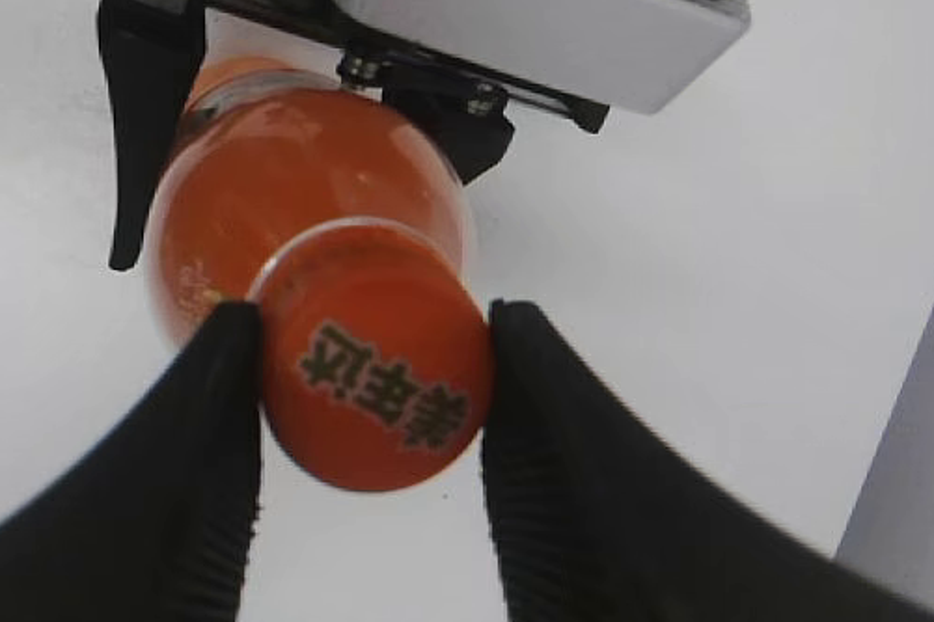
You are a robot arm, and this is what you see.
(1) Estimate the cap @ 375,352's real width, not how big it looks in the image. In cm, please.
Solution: 2.7cm
